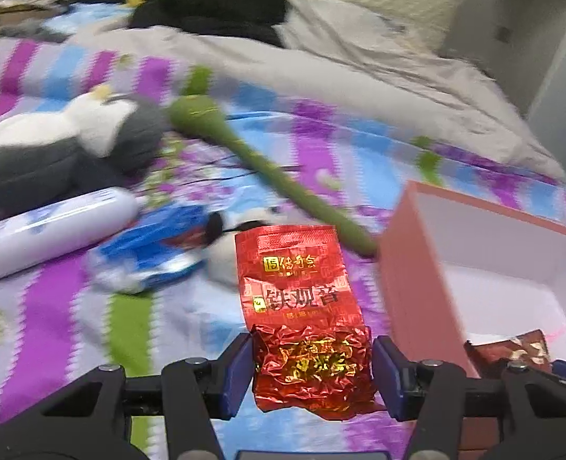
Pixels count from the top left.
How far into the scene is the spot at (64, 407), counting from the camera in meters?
0.075 metres.
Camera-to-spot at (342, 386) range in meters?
0.142 metres.
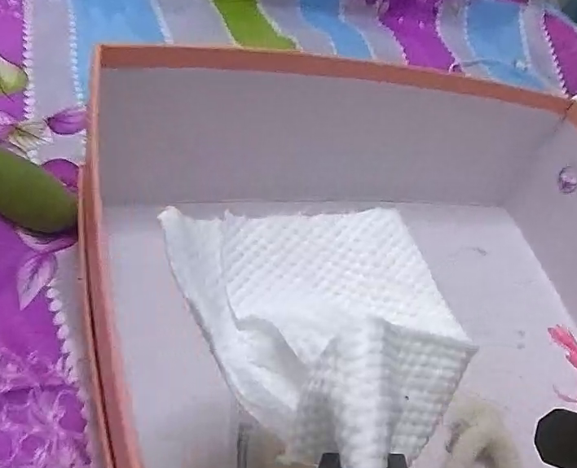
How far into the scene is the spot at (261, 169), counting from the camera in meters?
0.391 metres.
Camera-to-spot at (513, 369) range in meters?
0.375 metres.
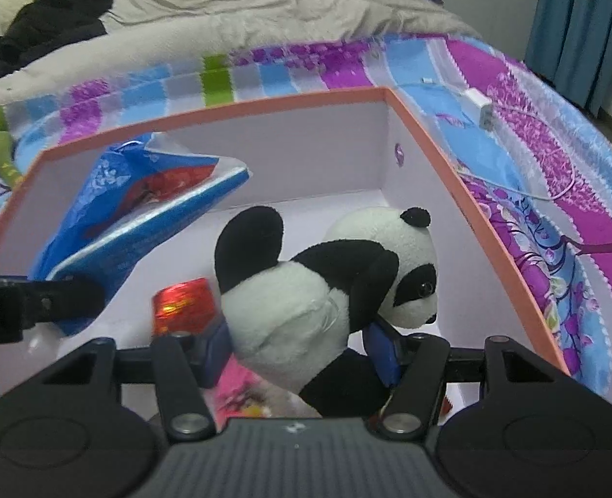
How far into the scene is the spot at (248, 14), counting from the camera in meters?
0.611 metres.
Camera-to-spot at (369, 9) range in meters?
0.596 metres.
